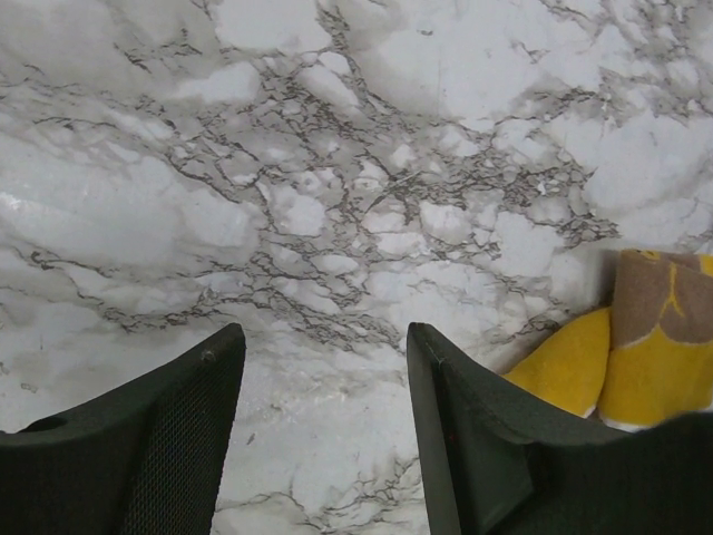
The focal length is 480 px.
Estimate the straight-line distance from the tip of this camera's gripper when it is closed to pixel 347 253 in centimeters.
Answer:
11.7

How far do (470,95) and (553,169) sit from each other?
0.08 m

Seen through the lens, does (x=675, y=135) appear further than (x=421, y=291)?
Yes

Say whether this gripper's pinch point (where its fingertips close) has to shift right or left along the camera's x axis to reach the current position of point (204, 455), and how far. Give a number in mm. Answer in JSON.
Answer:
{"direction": "left", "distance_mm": 24}

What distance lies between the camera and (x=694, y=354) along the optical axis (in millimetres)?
345

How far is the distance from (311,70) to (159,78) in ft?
0.24

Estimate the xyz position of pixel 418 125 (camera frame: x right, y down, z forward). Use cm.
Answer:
(3.5, -8.1, 27.7)

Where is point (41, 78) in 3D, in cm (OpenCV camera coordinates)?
(-12.7, -7.6, 19.2)

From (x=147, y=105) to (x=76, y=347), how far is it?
4.32 inches

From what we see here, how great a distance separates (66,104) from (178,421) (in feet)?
0.55

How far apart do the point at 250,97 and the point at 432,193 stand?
0.381ft

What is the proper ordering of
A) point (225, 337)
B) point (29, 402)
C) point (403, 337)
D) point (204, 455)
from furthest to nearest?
point (403, 337) → point (29, 402) → point (225, 337) → point (204, 455)

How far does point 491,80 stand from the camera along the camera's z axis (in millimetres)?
300

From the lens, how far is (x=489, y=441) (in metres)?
0.07

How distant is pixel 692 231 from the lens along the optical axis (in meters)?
0.41

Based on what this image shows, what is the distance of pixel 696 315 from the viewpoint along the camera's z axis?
13.47 inches

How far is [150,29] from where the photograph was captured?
21.0 centimetres

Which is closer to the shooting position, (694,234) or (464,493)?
(464,493)

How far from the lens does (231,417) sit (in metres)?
0.13

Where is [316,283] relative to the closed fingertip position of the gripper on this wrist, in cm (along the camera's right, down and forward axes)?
(-1.1, -1.2, 10.6)

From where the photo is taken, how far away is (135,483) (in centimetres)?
7.1

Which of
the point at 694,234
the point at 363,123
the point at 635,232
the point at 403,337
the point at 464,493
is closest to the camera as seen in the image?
the point at 464,493

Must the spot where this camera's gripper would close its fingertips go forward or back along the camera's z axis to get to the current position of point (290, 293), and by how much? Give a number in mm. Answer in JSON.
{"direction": "forward", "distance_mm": 99}

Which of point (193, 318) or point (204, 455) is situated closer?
point (204, 455)

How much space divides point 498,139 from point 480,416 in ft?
0.85

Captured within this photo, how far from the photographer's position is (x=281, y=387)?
24.9 cm

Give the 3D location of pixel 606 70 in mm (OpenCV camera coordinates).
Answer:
(180, -141, 349)
